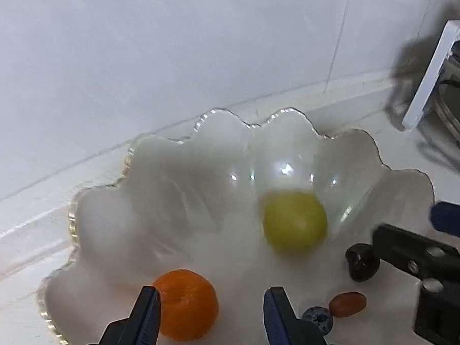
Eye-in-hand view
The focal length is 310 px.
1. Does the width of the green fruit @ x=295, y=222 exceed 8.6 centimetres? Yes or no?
No.
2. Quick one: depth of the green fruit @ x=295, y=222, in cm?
21.4 centimetres.
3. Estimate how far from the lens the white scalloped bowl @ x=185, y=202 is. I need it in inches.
9.3 inches.
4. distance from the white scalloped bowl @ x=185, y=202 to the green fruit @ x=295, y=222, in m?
0.083 metres.
